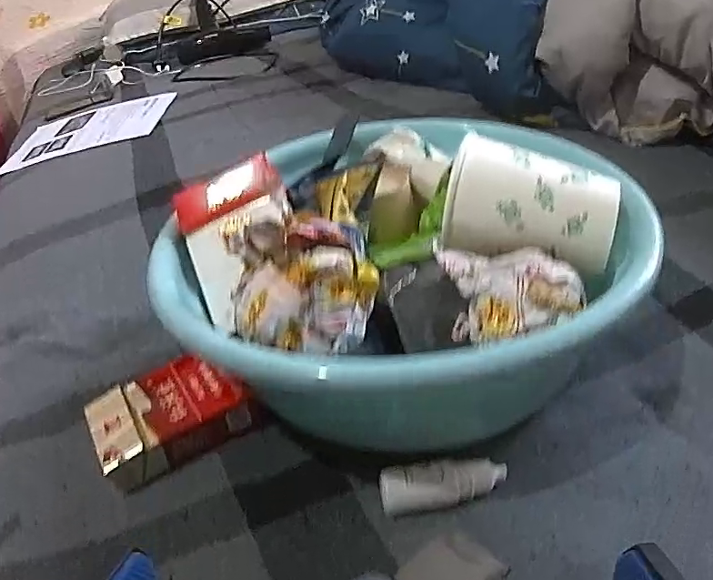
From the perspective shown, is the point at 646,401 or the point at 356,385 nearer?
the point at 356,385

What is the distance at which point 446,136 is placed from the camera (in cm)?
38.2

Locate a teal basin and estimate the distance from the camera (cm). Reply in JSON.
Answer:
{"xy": [399, 394], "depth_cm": 19.1}

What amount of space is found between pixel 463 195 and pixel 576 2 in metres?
0.439

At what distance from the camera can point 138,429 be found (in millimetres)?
260

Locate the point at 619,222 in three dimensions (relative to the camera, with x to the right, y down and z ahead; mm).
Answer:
(137, -39, 272)

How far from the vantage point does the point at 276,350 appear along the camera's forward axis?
212 millimetres

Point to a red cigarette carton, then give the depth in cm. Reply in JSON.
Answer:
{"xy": [172, 417], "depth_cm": 26.6}

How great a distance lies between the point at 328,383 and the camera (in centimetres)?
18.6

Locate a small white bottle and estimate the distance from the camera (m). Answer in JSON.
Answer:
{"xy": [440, 483], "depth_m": 0.243}

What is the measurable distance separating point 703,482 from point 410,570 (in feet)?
0.524

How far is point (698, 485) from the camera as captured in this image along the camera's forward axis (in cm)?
23.4

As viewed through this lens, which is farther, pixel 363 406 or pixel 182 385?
pixel 182 385

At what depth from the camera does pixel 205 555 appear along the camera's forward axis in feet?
0.718

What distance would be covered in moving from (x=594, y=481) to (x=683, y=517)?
0.166 ft

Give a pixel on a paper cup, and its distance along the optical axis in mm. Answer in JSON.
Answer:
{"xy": [536, 203], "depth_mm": 266}

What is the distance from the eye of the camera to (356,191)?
1.023ft

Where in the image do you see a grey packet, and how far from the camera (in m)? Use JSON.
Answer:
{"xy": [454, 574], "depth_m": 0.211}

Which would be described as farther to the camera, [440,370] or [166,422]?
[166,422]

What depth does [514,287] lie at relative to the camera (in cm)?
25.1

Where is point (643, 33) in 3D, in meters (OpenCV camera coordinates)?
(0.307, -0.301, 0.522)

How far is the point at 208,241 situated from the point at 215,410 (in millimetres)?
84
